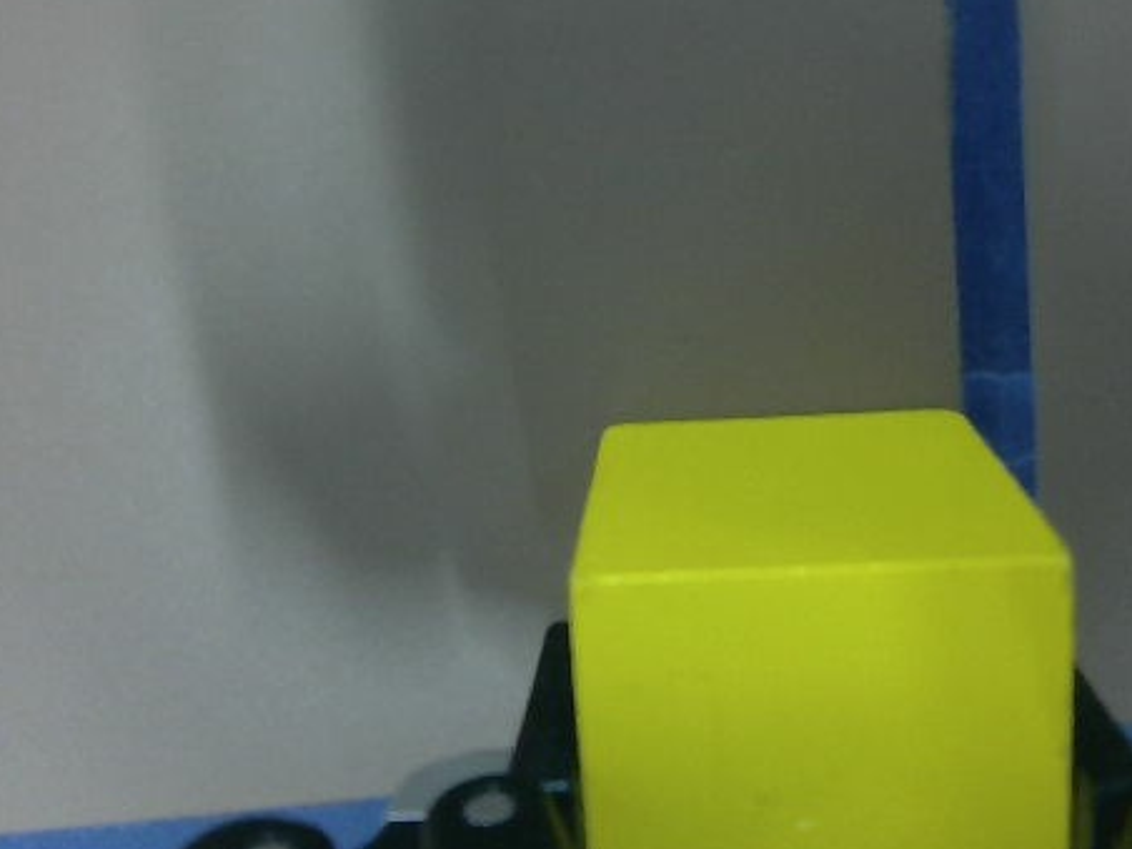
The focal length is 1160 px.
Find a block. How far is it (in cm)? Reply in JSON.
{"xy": [822, 602], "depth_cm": 11.2}
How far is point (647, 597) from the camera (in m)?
0.112
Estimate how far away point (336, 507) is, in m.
0.162
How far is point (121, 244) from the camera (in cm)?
15.5
